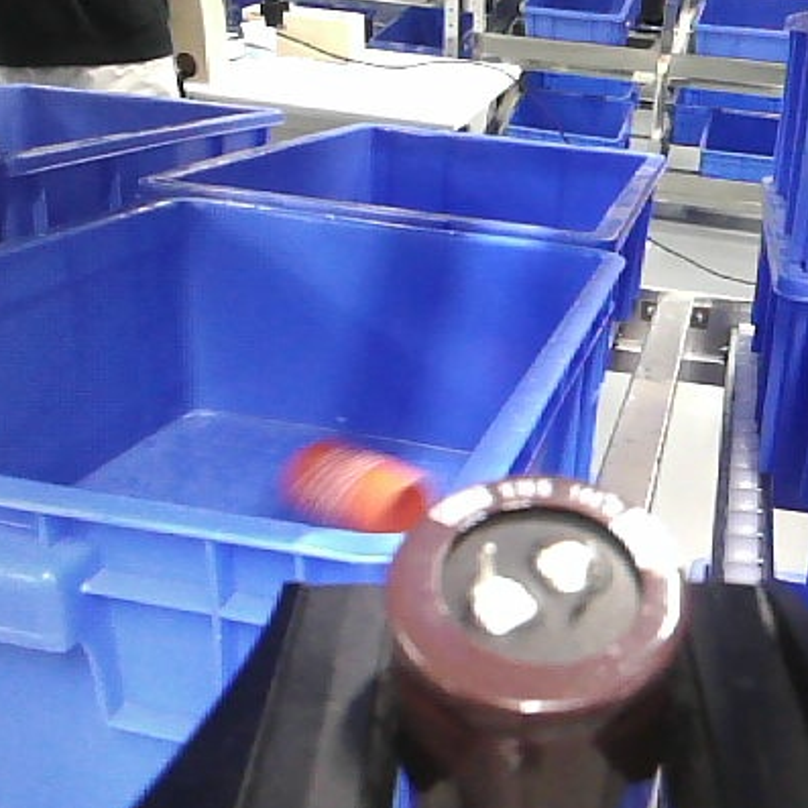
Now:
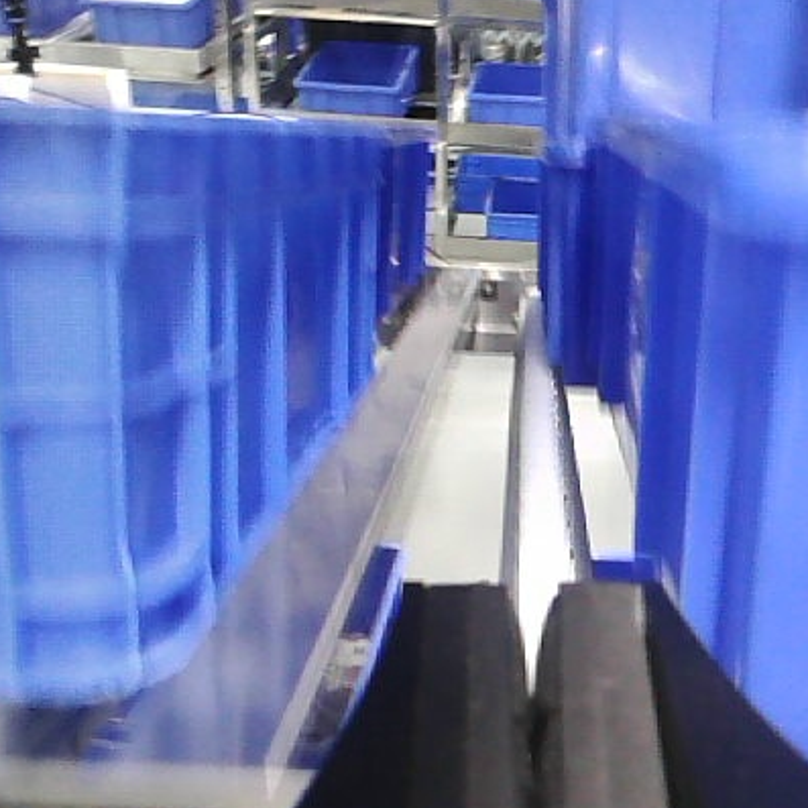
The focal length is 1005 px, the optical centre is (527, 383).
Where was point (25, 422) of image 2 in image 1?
hidden
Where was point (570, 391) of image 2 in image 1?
[777, 509]
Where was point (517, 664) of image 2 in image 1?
on the gripper
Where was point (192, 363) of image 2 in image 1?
hidden
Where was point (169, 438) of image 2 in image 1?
hidden
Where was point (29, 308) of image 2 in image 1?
hidden
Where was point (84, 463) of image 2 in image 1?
hidden
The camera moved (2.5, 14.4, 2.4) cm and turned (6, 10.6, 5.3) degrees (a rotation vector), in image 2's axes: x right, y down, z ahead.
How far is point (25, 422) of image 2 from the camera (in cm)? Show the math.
Match in image 1: hidden, so can't triangulate
Estimated depth ≈ 26.1 cm
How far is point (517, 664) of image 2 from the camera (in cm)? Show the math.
Match in image 1: it moves with the camera, so can't triangulate
Estimated depth ≈ 9.3 cm
